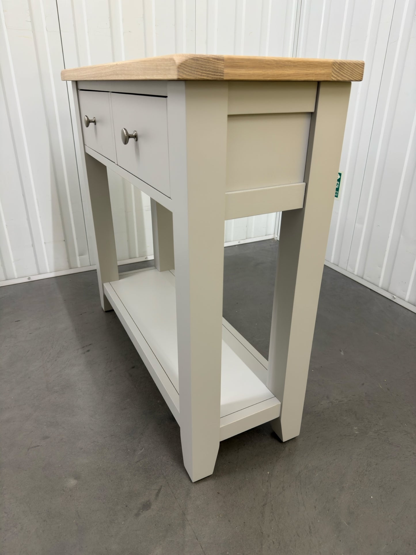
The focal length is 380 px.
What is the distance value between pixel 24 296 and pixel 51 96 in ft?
3.25

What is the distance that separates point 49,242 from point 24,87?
2.49ft

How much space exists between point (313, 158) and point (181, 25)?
1636mm

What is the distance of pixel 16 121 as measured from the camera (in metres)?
1.82

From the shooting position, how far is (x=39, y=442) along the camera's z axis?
112 centimetres

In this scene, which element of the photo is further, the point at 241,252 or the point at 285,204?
the point at 241,252

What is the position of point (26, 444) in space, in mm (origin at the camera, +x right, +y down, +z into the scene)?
(-532, 488, 1112)

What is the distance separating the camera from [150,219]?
226 cm

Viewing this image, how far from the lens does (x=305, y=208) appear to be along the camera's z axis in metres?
0.81

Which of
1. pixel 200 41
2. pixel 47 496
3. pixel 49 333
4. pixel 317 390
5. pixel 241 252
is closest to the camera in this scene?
pixel 47 496

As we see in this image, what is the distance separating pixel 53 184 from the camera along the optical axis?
1.99m

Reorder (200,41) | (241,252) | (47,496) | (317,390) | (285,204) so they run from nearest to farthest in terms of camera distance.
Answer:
(285,204), (47,496), (317,390), (200,41), (241,252)

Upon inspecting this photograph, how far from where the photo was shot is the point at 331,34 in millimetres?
2004

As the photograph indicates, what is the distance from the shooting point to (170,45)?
1.98 meters

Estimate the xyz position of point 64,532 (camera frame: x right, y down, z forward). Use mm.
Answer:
(-334, 595, 885)

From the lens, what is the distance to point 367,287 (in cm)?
203

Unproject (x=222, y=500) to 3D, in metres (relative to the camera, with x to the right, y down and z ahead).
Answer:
(0.04, 0.56, 0.96)

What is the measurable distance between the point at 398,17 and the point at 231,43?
34.1 inches

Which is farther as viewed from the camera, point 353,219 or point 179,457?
point 353,219

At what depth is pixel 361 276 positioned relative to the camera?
2.08 metres

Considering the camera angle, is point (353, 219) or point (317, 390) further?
point (353, 219)

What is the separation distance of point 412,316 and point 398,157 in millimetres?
738

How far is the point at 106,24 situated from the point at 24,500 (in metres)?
1.98
